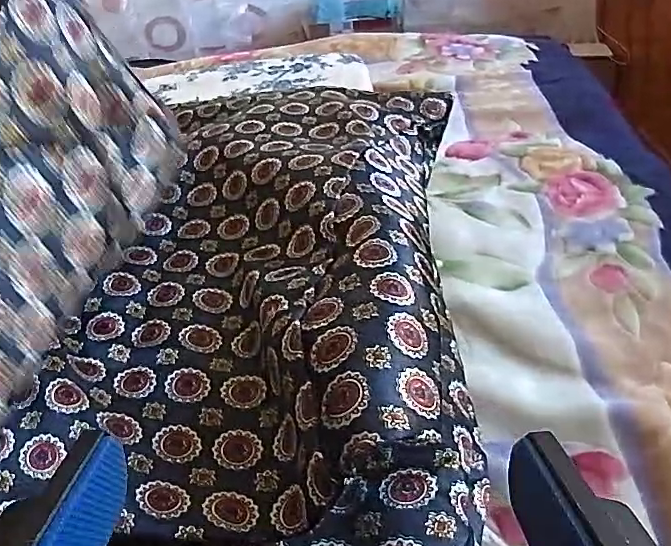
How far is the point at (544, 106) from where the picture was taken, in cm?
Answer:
108.7 cm
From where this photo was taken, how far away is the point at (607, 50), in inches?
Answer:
71.5 in
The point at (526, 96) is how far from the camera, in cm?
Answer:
113.5 cm
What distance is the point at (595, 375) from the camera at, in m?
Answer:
0.515 m
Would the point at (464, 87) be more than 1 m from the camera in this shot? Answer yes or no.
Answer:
Yes
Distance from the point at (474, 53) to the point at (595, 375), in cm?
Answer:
102.1 cm
